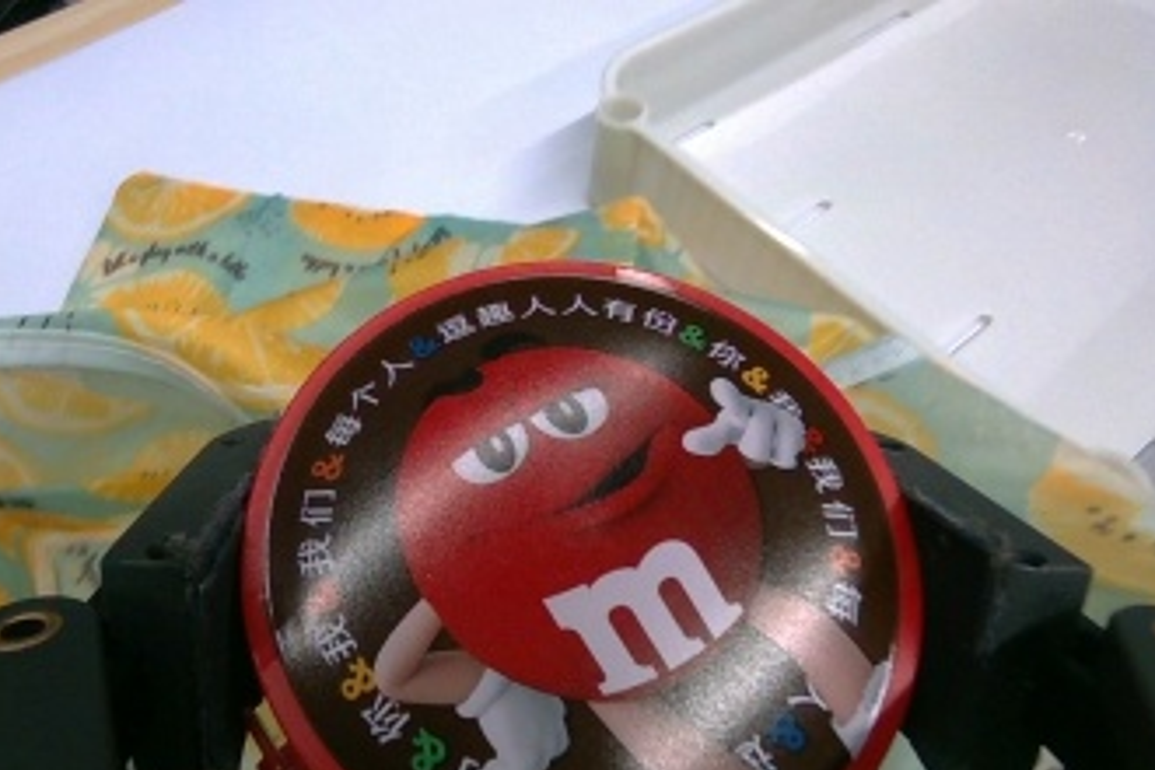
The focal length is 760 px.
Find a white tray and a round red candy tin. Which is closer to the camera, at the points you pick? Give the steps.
White tray: pixel (922, 166), depth ≈ 27.5 cm
Round red candy tin: pixel (582, 586), depth ≈ 7.3 cm
Depths: 7.3 < 27.5
Closer to the camera: round red candy tin
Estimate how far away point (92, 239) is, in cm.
27.0
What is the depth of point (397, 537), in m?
0.074
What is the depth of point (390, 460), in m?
0.078
